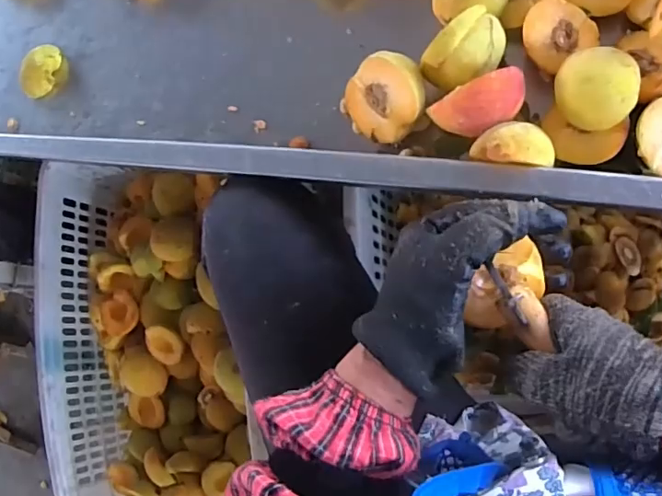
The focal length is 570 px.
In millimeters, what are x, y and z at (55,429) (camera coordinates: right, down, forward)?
(-399, 246, 694)

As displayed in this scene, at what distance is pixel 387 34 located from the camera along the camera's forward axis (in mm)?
455

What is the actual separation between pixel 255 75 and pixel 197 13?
118mm

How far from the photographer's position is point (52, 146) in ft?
1.617

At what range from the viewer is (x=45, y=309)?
2.334 ft

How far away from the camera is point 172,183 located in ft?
2.346

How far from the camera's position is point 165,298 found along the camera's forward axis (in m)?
0.728

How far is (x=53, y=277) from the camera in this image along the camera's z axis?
2.409ft

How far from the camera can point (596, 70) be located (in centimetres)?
33.3

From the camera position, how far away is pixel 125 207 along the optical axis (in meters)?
0.859

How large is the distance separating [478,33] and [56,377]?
69.2cm

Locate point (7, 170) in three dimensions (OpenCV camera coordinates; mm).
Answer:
(-640, -127, 962)

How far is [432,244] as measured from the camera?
0.309 metres

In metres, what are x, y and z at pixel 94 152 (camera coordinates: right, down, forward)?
(-0.216, -0.078, 0.471)
